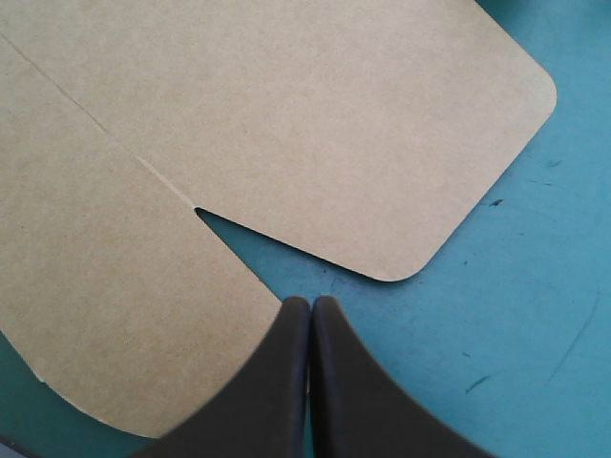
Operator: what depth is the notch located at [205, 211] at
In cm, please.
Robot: 22.5 centimetres or so.
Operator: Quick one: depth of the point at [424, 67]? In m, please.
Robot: That's 0.238 metres.
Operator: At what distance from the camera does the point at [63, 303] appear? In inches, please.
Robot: 8.4 inches, roughly.
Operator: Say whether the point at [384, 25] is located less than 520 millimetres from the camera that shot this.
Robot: yes
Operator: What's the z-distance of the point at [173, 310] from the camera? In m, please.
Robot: That's 0.210 metres.
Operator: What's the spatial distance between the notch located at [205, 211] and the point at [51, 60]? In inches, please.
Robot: I get 4.9 inches.
